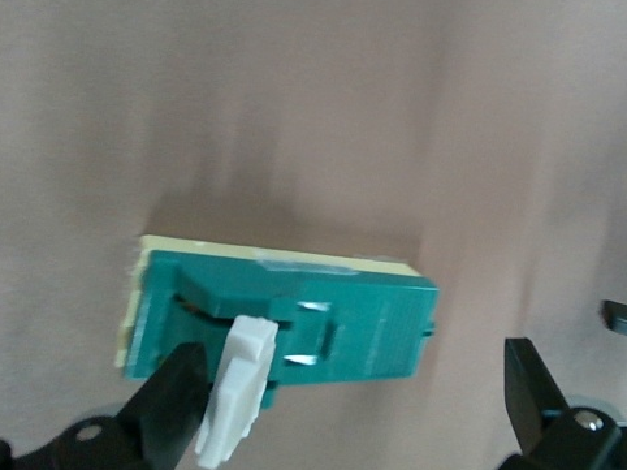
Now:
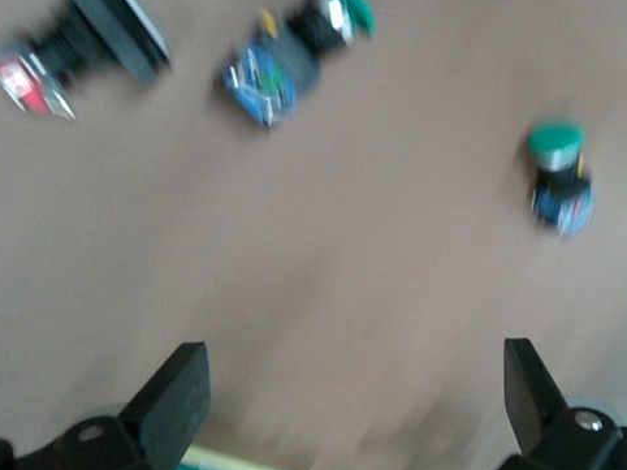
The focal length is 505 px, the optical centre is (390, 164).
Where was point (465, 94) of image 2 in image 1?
out of view
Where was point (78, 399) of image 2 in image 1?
[27, 206]
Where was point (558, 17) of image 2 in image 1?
out of view
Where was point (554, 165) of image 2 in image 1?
out of view
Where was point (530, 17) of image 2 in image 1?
out of view
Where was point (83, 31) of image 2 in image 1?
out of view
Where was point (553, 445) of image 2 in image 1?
on the gripper
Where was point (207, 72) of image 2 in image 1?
out of view
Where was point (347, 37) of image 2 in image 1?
out of view
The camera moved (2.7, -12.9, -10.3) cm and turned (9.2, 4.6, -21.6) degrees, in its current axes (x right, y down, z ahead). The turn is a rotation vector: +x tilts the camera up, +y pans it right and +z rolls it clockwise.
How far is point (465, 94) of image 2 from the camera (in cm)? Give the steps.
Match in image 1: out of view, so can't triangulate
Depth by eye ~ 32.6 cm
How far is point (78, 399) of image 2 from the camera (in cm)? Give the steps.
Match in image 1: (27, 206)
Lens distortion: small
Without the rotation = (27, 206) rotated by (-9.2, -4.6, 21.6) degrees = (-44, 137)
Shift in y = 137 - 399 = -262 px
Pixels from centre = 137 - 164 = -27 px
Depth = (focal length * move down - pixels from centre * move ahead) / shift = (505 * (-12.9) - (-27) * (-10.3)) / (-262) = (-6514.5 - 278.1) / (-262) = -6792.6 / (-262) = 25.9 cm
